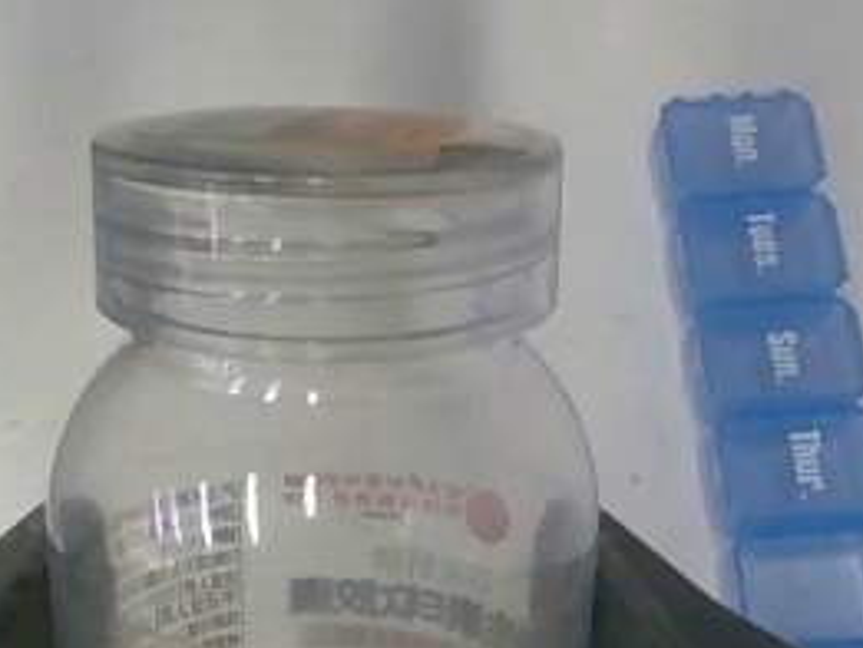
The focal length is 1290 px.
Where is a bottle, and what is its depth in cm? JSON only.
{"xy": [322, 507], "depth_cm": 9.8}
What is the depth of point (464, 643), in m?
0.103
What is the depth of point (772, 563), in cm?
29.5
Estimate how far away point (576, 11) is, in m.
0.369
